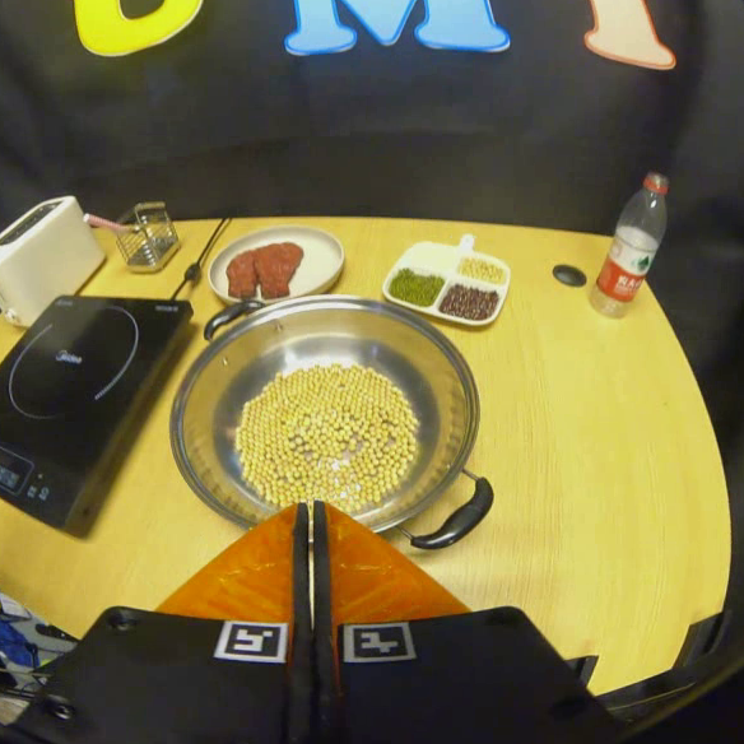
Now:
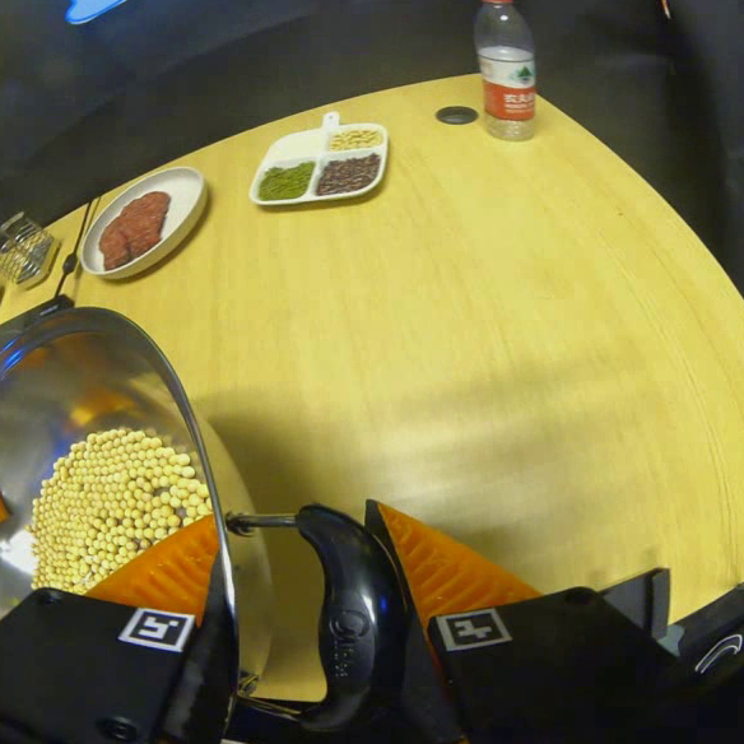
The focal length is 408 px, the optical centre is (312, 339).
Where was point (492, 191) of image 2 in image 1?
[576, 354]
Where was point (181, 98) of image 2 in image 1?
[349, 167]
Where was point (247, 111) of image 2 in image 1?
[398, 201]
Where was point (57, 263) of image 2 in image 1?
[176, 264]
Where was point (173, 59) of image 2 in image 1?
[360, 129]
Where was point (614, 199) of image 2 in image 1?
[663, 386]
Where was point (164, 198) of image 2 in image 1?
[299, 252]
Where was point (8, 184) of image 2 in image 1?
[153, 170]
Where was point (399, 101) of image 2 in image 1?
[527, 243]
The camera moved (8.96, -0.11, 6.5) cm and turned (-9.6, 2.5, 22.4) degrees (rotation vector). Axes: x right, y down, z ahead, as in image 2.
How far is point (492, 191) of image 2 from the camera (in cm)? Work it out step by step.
In image 1: (576, 354)
Lens distortion: too large to triangulate
Depth by eye ~ 35.0 cm
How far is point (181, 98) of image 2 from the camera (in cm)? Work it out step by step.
In image 1: (349, 167)
Lens distortion: too large to triangulate
Depth by eye ~ 51.9 cm
